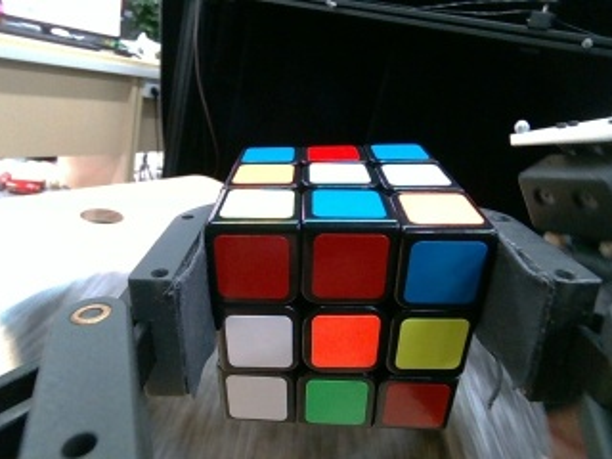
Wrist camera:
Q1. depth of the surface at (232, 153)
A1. That's 154.8cm.

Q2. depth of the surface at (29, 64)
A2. That's 139.6cm.

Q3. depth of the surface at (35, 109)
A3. That's 147.1cm.

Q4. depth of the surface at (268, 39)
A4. That's 137.1cm.

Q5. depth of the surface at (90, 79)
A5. That's 159.2cm.

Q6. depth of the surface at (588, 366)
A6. That's 6.8cm.

